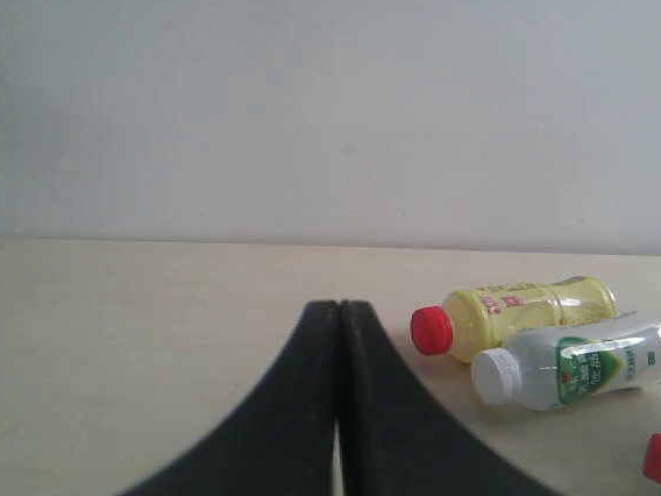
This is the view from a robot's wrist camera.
Prompt: What gripper opening do I need for the red cap? (in cm)
Response: 3.8 cm

Prompt: What's the spatial distance between the green label at (578, 361) and the red cap at (433, 331)? (in cm)
Response: 11.4 cm

